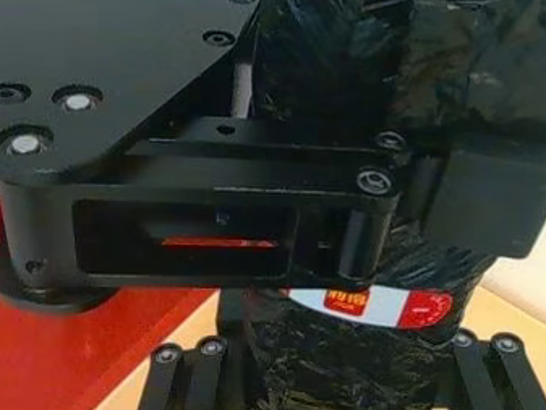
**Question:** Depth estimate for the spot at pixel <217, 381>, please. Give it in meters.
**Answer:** 0.143 m

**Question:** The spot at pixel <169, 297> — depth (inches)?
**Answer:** 14.6 in

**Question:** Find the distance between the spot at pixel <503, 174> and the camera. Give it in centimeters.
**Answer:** 9.1 cm

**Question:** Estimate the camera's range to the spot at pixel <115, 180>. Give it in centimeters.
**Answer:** 7.3 cm

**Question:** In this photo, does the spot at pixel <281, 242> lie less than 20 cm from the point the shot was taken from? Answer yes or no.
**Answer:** yes

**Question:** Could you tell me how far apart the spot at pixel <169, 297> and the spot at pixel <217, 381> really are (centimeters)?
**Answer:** 23.4 cm

